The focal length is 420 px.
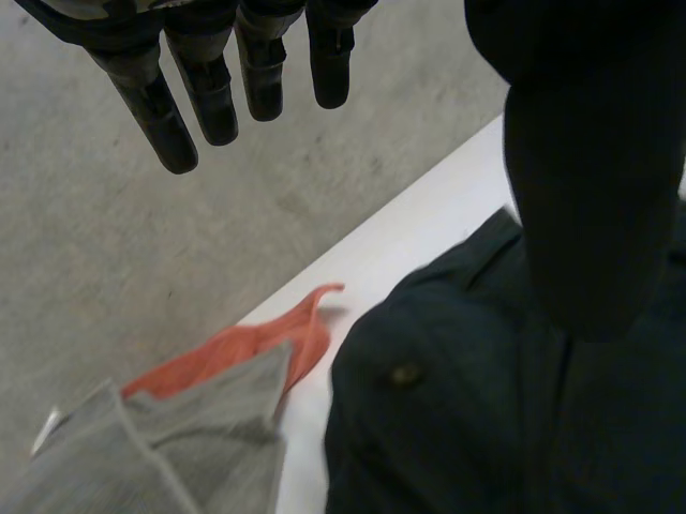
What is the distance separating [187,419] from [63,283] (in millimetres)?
310

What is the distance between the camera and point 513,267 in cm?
25.0

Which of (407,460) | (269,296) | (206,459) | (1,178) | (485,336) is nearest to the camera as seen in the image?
(407,460)

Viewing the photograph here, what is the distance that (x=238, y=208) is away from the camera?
67.0 centimetres

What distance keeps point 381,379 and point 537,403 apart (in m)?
0.075

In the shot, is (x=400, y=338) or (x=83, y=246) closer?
(x=400, y=338)

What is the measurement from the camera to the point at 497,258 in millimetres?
263

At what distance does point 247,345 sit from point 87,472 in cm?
19.8

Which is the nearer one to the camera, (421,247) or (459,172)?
(421,247)

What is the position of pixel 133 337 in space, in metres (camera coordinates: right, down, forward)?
(-0.310, 0.114, 0.615)

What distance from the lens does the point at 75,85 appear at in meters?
0.556

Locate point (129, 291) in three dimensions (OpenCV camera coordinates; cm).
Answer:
(-31.2, 4.5, 60.8)

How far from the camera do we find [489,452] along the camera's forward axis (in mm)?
175

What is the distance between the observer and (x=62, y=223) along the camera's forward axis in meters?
0.562

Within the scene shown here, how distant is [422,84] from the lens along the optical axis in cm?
81.0

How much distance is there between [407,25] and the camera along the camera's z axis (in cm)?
78.3

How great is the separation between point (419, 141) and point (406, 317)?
2.100 feet

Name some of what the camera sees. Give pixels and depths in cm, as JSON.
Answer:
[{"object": "dark cloth", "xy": [462, 419], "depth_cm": 18.7}]
